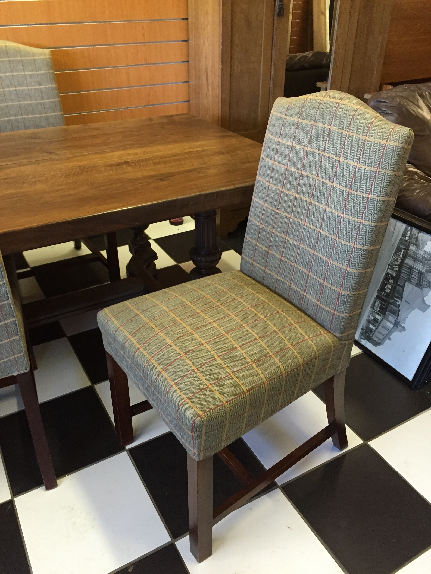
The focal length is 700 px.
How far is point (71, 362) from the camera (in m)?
2.203
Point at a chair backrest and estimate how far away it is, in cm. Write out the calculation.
Pixel: (323, 204)
Edges: (308, 314), (339, 92)
Apparent size = √((339 − 308)² + (314 − 92)²) = 224 px
Real size ≈ 51.1 cm
Distance = focal length × real size / apparent size = 700 × 51.1 / 224 = 159.7 cm
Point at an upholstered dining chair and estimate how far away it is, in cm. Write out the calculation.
Pixel: (266, 301)
Edges: (191, 549), (370, 108)
Apparent size = √((370 − 191)² + (549 − 108)²) = 476 px
Real size ≈ 108.1 cm
Distance = focal length × real size / apparent size = 700 × 108.1 / 476 = 159.0 cm
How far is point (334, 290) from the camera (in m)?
1.578
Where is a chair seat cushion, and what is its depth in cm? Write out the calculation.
Pixel: (218, 355)
Edges: (104, 345), (347, 364)
Apparent size = √((347 − 104)² + (364 − 345)²) = 244 px
Real size ≈ 54.6 cm
Distance = focal length × real size / apparent size = 700 × 54.6 / 244 = 156.6 cm
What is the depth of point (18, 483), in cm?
178.4
